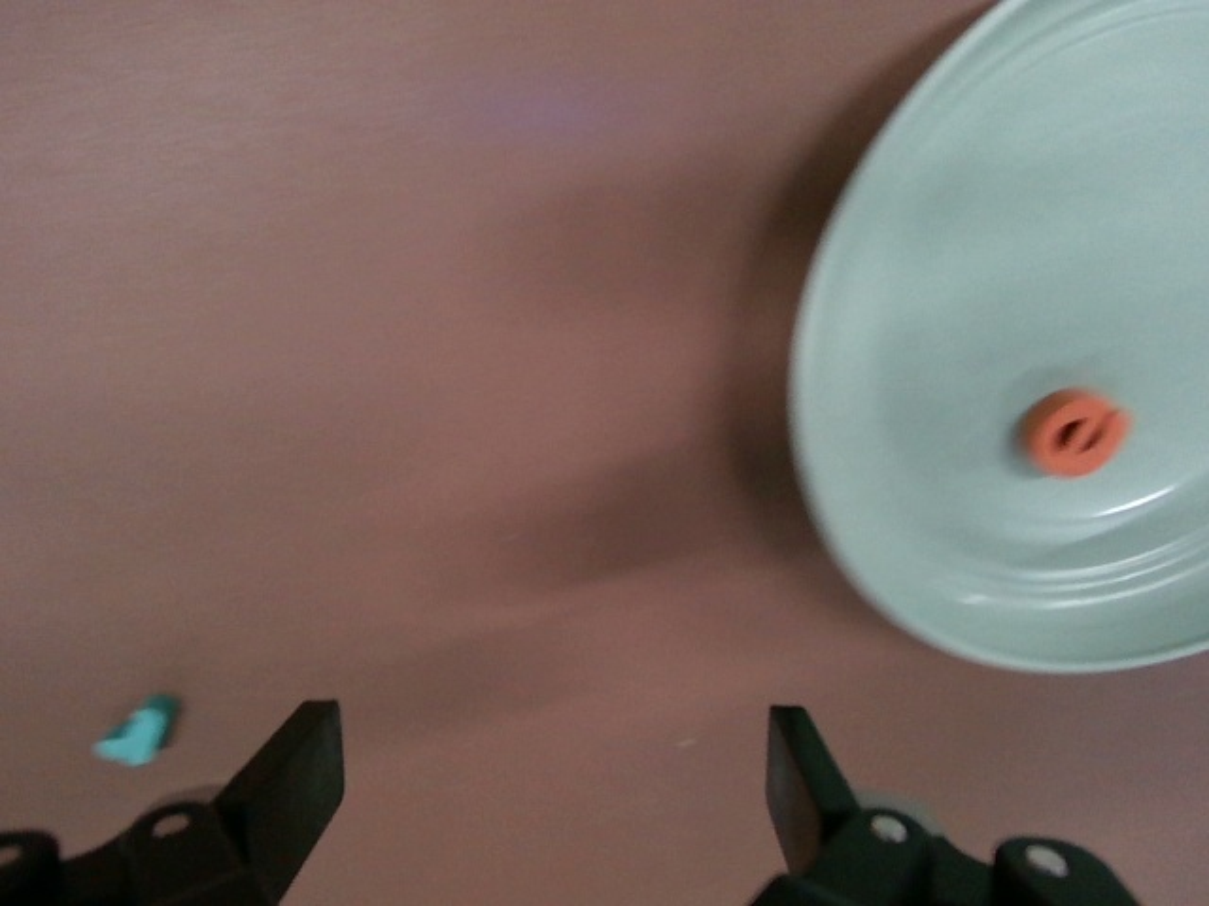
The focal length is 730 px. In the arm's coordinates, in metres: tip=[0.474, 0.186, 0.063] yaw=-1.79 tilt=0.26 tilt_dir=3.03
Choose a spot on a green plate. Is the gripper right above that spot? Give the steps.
Green plate: pixel (907, 248)
Going straight down, the gripper lands at: (565, 564)
Error right in the image ≈ 0.092 m
Error up in the image ≈ 0.095 m
Image right, in the arm's axes = (cos(yaw), sin(yaw)) = (cos(-1.79), sin(-1.79)) = (-0.217, -0.976)
Image up, in the arm's axes = (-sin(yaw), cos(yaw)) = (0.976, -0.217)
Move = error right × image right + error up × image up = 0.092 × (-0.217, -0.976) + 0.095 × (0.976, -0.217) = (0.073, -0.110) m
Goal = tip + move = (0.474, 0.186) + (0.073, -0.110) = (0.547, 0.076) m
Distance to move = √(0.073² + (-0.110)²) = 0.132 m
Lined up (within 0.02 m)? 0.132 ≥ 0.02, so no
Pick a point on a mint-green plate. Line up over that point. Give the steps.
Mint-green plate: pixel (907, 340)
Going straight down, the gripper lands at: (565, 564)
Error right in the image ≈ 0.096 m
Error up in the image ≈ 0.071 m
Image right, in the arm's axes = (cos(yaw), sin(yaw)) = (cos(-1.79), sin(-1.79)) = (-0.217, -0.976)
Image up, in the arm's axes = (-sin(yaw), cos(yaw)) = (0.976, -0.217)
Move = error right × image right + error up × image up = 0.096 × (-0.217, -0.976) + 0.071 × (0.976, -0.217) = (0.048, -0.109) m
Goal = tip + move = (0.474, 0.186) + (0.048, -0.109) = (0.522, 0.077) m
Distance to move = √(0.048² + (-0.109)²) = 0.119 m
Lined up already (within 0.02 m)? 0.119 ≥ 0.02, so no
